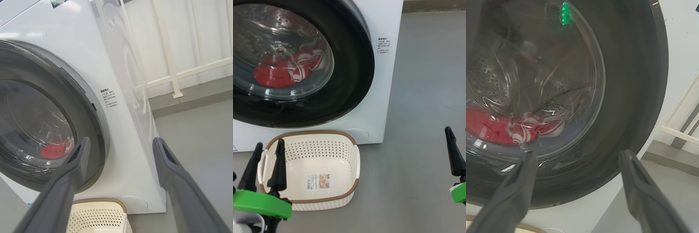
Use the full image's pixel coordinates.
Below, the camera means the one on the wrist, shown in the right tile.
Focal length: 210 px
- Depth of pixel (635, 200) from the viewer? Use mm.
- 77 millimeters, roughly.
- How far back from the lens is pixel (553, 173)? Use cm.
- Around 41.5 centimeters.
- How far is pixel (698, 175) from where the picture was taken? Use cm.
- Estimated at 168.3 centimeters.
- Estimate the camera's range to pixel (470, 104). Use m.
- Roughly 0.434 meters from the viewpoint.
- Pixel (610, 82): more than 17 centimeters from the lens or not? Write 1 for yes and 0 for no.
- 1
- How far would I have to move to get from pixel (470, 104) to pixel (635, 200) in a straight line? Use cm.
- Around 43.8 centimeters, point to point.
